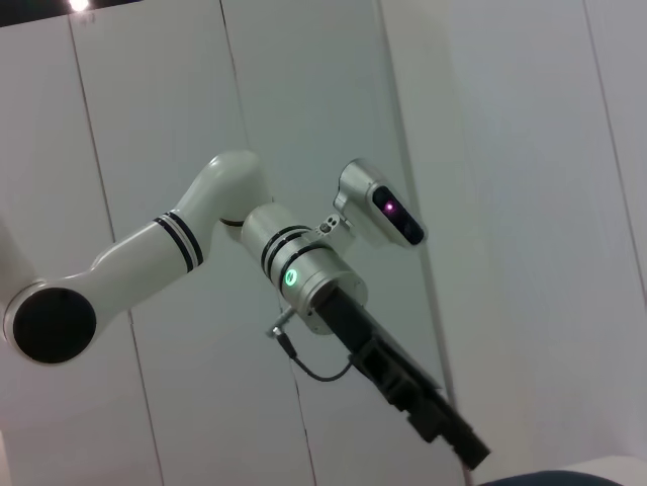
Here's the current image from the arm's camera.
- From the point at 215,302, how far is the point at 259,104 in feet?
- About 1.5 ft, straight-line.
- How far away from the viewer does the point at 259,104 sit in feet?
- Close to 4.3 ft.
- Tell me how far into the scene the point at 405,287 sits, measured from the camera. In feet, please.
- It's 4.4 ft away.
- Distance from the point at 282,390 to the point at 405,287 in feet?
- 1.2 ft
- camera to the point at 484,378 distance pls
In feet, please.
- 3.7 ft.
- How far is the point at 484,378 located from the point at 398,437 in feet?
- approx 1.3 ft
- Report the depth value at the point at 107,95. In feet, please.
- 4.4 ft, roughly.
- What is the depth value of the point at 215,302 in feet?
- The camera is 4.5 ft from the point at 215,302.
